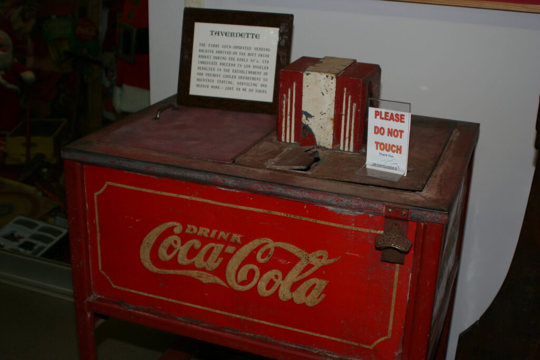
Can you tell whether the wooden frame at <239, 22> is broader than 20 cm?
yes
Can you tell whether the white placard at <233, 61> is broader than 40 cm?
no
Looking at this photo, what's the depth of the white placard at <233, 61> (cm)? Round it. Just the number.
270
